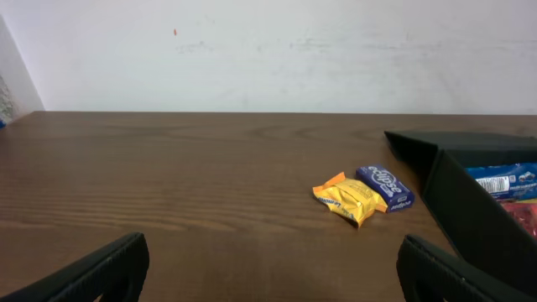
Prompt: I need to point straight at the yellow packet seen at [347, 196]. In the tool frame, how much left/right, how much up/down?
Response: 94 millimeters to the right and 123 millimeters down

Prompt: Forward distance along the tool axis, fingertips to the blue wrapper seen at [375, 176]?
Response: 245 millimeters

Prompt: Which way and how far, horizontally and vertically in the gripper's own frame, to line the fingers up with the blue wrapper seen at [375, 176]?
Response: 142 millimeters to the right and 120 millimeters down

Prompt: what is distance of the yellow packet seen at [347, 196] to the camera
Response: 331 millimeters

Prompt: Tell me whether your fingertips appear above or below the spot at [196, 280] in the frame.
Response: above

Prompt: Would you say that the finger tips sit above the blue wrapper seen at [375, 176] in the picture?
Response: no

